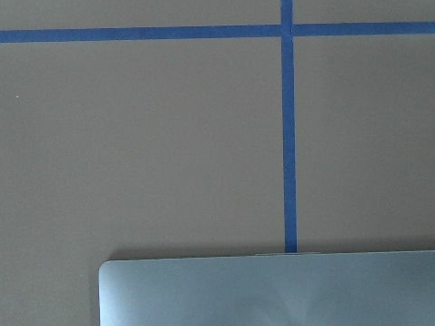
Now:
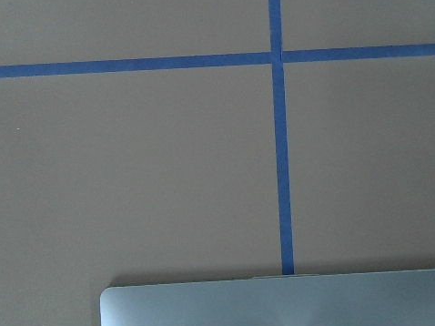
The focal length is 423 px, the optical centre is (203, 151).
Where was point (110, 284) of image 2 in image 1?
[109, 258]
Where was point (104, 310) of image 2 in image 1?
[102, 283]
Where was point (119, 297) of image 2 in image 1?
[118, 270]
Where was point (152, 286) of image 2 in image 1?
[152, 261]
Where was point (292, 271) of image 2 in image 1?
[295, 249]
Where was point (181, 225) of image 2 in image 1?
[183, 200]
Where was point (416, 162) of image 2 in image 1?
[424, 142]
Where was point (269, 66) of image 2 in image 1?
[279, 39]
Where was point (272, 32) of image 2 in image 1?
[283, 4]
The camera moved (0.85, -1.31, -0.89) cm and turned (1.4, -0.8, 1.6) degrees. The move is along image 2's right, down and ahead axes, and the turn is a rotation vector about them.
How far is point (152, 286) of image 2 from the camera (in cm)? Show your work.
In image 1: (152, 261)
Lens distortion: small
Without the rotation = (152, 261) rotated by (-1.4, 0.8, -1.6) degrees = (161, 273)
Disparity in y = 273 - 286 = -13 px
Pixels from centre = 273 - 151 = 122 px
Depth = (focal length * move down - pixels from centre * move ahead) / disparity = (423 * (-1.31) - 122 * (-0.89)) / (-13) = (-554.13 - (-108.58)) / (-13) = -445.55 / (-13) = 34.3 cm
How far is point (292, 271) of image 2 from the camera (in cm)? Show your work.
In image 1: (295, 249)
Lens distortion: small
Without the rotation = (295, 249) rotated by (-1.4, 0.8, -1.6) degrees = (305, 258)
Disparity in x = 305 - 292 = 13 px
Pixels from centre = 305 - 203 = 102 px
Depth = (focal length * move right - pixels from centre * move ahead) / disparity = (423 * 0.85 - 102 * (-0.89)) / 13 = (359.55 - (-90.78)) / 13 = 450.33 / 13 = 34.6 cm
